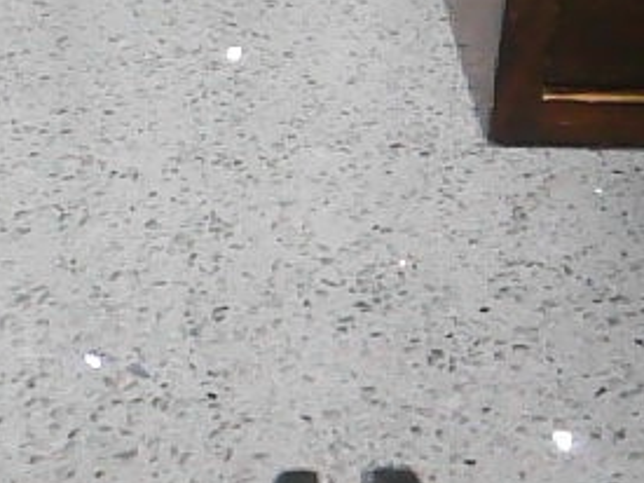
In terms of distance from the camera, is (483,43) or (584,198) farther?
(483,43)

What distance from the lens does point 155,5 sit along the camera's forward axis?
33.5cm

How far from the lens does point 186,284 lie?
22.7cm

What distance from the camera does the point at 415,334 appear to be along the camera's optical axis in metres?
0.216

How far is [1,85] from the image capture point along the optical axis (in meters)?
0.292

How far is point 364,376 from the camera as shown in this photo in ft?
0.676

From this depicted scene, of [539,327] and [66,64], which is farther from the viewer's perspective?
[66,64]

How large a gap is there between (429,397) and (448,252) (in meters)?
0.044

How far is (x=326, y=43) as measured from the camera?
0.318 meters

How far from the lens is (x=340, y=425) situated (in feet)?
0.644

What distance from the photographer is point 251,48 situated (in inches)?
12.36

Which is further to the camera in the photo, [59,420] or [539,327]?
[539,327]

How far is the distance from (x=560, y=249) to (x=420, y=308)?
37mm

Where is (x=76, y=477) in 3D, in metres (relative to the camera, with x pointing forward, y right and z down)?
(0.186, -0.039, 0.037)

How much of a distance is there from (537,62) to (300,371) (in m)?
0.101

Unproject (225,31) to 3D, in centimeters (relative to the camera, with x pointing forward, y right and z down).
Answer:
(32.2, -2.7, -5.9)

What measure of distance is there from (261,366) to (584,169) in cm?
10.0

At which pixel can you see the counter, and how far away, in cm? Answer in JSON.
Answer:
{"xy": [71, 179], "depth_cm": 25.7}
